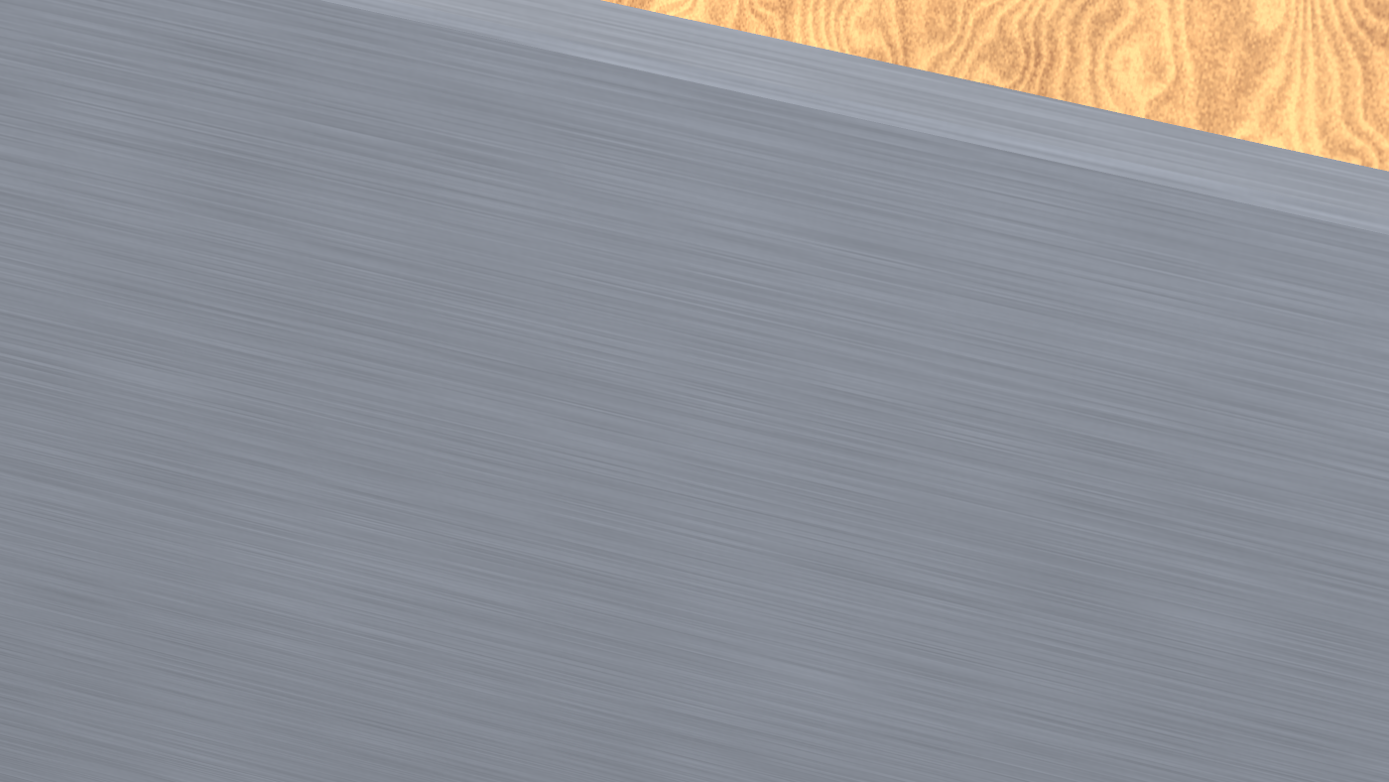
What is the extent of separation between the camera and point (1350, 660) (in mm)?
327

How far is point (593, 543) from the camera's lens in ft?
1.136

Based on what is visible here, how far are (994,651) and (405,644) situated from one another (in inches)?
2.94

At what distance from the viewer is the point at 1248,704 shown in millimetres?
338

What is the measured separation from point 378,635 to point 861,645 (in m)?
0.062

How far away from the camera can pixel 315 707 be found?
1.273 ft

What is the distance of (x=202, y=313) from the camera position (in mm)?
333

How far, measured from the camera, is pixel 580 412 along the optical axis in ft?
1.079

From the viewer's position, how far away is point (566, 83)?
11.47 inches

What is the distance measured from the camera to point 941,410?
31.3cm

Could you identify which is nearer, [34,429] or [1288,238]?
[1288,238]

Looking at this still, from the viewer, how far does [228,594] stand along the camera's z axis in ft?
1.226

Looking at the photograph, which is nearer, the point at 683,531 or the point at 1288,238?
the point at 1288,238

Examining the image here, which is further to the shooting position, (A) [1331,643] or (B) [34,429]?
(B) [34,429]

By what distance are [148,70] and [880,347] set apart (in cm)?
7.8

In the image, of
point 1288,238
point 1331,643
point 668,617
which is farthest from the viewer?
point 668,617

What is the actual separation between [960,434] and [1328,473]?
3.7cm

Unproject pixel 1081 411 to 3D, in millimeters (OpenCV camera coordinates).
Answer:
(39, 2, 308)

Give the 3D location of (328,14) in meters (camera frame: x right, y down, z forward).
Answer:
(-0.035, -0.036, 0.292)

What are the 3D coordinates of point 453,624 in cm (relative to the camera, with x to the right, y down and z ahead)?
(-2.9, 2.8, 36.6)

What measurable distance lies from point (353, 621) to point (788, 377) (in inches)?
3.18

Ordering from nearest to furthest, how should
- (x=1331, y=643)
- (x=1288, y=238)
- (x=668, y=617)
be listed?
(x=1288, y=238)
(x=1331, y=643)
(x=668, y=617)

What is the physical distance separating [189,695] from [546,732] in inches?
1.93
